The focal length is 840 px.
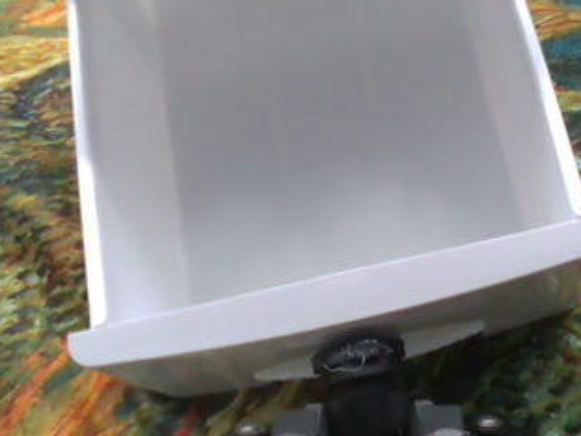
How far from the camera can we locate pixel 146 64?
0.352m

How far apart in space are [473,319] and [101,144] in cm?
13.3

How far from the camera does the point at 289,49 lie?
0.371 metres

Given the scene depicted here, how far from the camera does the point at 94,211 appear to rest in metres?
0.262

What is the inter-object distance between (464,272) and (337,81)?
6.46 inches

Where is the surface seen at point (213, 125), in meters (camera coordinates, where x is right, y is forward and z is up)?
(-0.037, 0.362, 0.040)

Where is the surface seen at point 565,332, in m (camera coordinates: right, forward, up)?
(0.103, 0.320, -0.044)

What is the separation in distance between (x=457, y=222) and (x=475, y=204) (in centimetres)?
1.1

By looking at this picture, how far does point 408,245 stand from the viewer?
13.22 inches

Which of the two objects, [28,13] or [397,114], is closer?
[397,114]

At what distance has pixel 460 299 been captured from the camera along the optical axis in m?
0.221

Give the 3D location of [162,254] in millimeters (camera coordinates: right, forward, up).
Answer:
(-51, 319, -13)

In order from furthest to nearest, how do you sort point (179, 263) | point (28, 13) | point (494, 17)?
point (28, 13) > point (179, 263) > point (494, 17)

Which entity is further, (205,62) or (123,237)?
(205,62)

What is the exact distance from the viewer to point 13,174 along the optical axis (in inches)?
14.70

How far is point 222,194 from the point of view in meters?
0.351

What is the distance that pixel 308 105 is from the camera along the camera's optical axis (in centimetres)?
36.1

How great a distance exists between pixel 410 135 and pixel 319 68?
0.051m

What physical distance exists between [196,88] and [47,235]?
3.43 inches

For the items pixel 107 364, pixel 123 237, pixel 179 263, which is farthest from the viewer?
pixel 179 263

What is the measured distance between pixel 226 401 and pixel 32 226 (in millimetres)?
113

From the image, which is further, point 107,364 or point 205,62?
point 205,62

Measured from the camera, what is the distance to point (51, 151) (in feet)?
1.234
